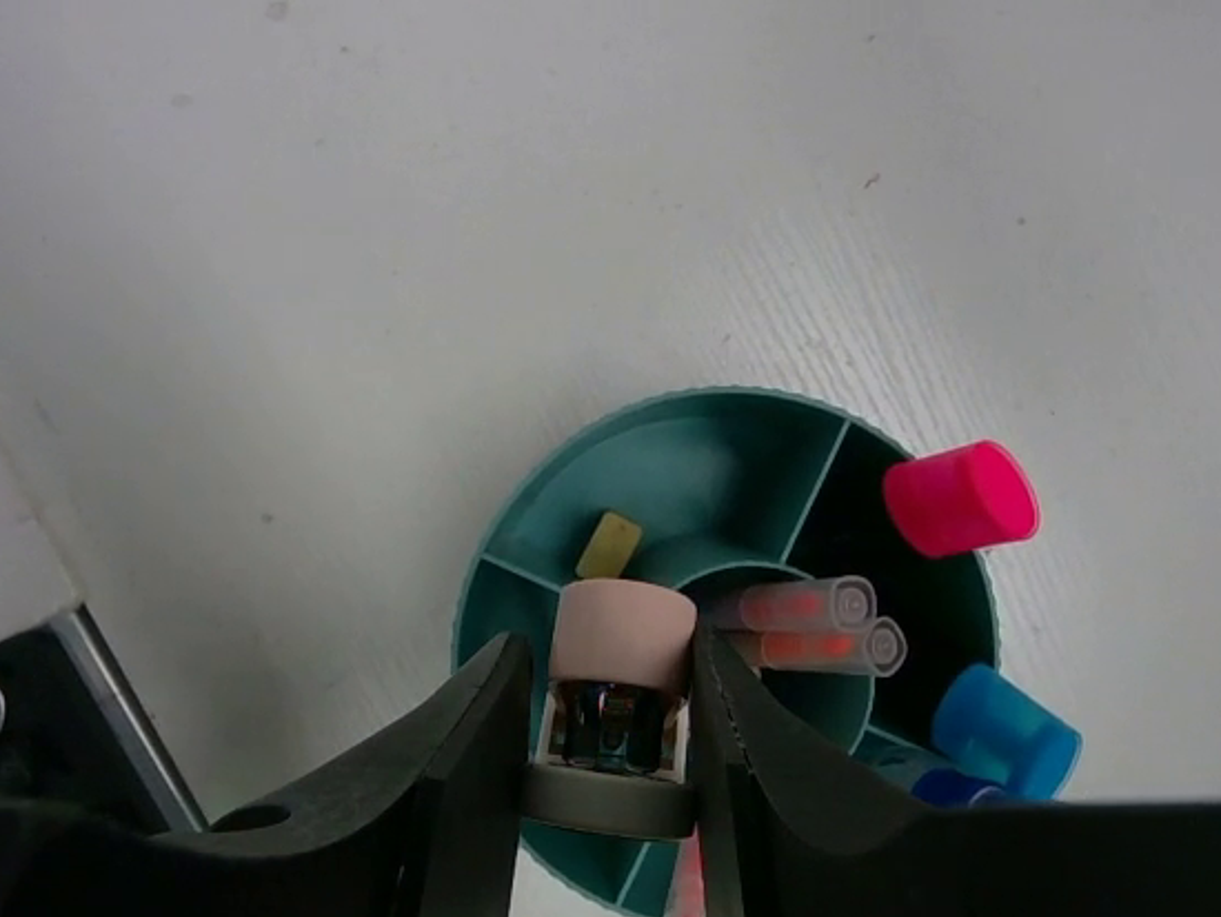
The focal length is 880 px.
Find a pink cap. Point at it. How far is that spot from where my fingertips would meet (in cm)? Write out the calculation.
Where the fingertips would meet: pixel (610, 652), depth ≈ 14.9 cm
Pink cap: pixel (955, 500), depth ≈ 20.8 cm
Forward = object depth − fingertip depth = 20.8 − 14.9 = 5.9 cm
Right of the fingertips ≈ 8.0 cm
Down from the fingertips ≈ -2.8 cm
Distance = √(forward² + right² + down²) = √(5.9² + 8.0² + (-2.8)²) = 10.3 cm
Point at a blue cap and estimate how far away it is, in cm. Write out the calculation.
Location: (995, 731)
Edge pixels: (945, 696), (1063, 783)
Apparent size = √((1063 − 945)² + (783 − 696)²) = 147 px
Physical size ≈ 3.5 cm
Depth = focal length × physical size / apparent size = 880 × 3.5 / 147 = 21.0 cm
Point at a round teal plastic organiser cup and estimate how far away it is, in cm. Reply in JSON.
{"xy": [749, 487], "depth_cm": 29.0}
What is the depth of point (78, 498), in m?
0.314
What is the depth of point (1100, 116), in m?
0.326
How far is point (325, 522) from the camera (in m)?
0.320
